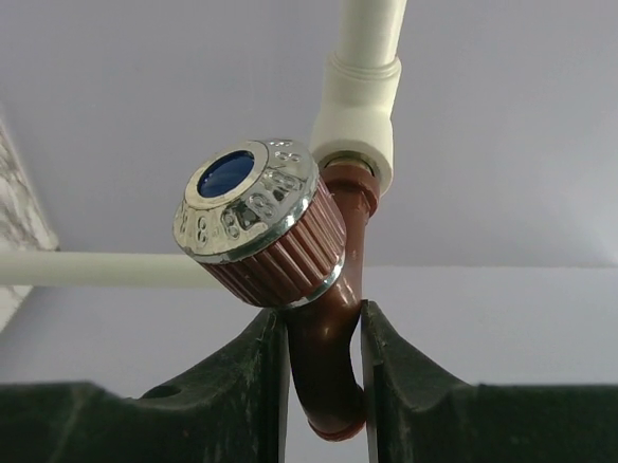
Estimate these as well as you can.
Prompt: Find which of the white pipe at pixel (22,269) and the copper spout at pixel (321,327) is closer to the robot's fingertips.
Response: copper spout

